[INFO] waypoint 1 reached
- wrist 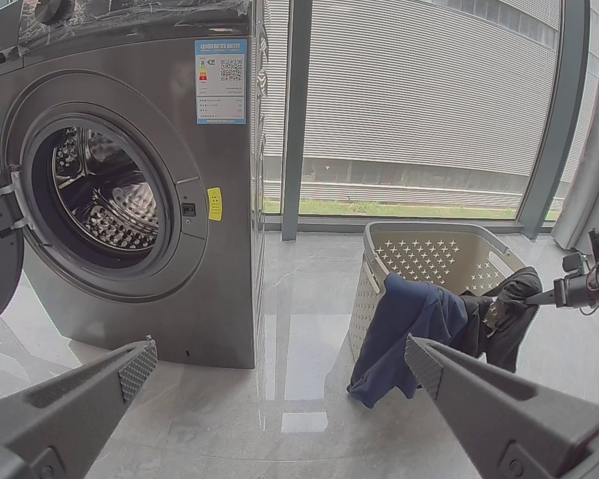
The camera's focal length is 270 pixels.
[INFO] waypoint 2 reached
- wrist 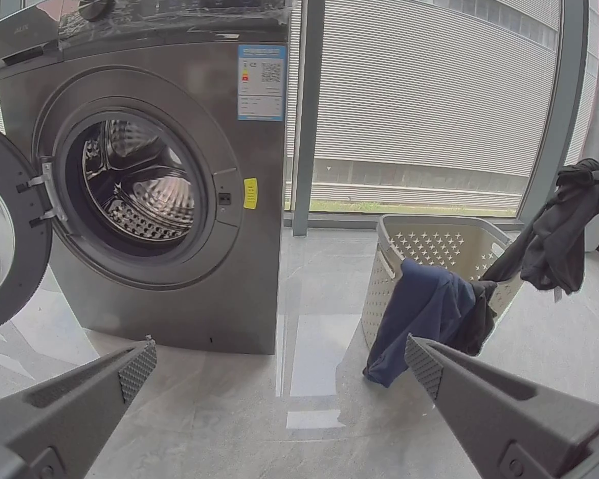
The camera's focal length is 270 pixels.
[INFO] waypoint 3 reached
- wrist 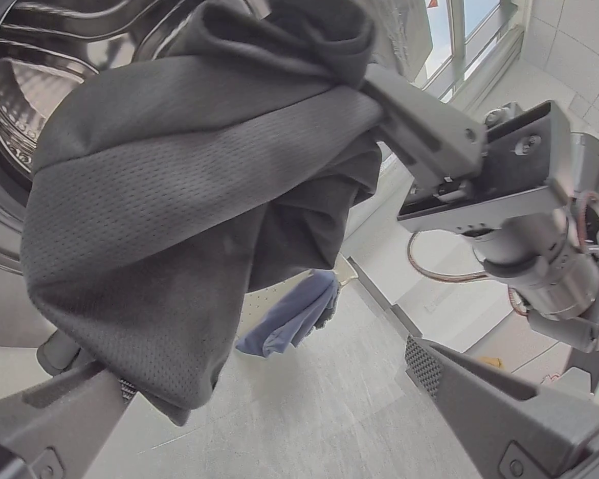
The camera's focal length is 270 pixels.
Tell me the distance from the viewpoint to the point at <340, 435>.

31.6 in.

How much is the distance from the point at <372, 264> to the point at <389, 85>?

96.9 in.

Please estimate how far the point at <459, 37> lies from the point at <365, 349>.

90.0 in.

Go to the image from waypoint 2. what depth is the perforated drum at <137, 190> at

28.3 in.

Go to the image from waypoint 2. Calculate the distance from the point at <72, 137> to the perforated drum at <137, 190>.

14.8 in.

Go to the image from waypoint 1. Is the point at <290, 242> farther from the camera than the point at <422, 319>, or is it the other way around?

The point at <290, 242>.

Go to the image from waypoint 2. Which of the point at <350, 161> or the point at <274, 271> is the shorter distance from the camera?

The point at <274, 271>.

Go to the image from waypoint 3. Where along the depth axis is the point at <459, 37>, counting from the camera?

58.9 in.

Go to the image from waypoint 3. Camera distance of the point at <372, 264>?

97.1 in.

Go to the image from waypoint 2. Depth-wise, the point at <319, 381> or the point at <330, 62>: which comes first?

The point at <319, 381>.

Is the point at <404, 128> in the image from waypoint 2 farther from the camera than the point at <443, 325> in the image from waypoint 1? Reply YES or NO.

YES.

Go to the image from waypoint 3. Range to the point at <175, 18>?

13.5 in.

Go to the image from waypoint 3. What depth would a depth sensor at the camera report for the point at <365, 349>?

59.0 in.

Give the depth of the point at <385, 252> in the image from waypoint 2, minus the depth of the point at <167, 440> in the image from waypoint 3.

7.4 in.

